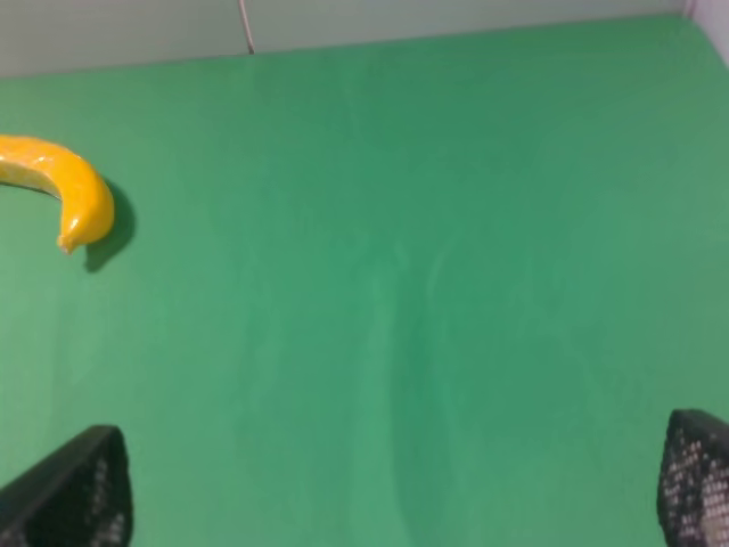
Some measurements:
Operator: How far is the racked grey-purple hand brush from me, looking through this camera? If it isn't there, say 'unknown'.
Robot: unknown
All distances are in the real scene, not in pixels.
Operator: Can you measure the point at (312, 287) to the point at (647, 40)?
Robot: Roughly 40.5 centimeters.
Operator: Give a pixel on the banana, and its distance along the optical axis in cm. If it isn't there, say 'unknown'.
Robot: (62, 194), 47.7 centimeters
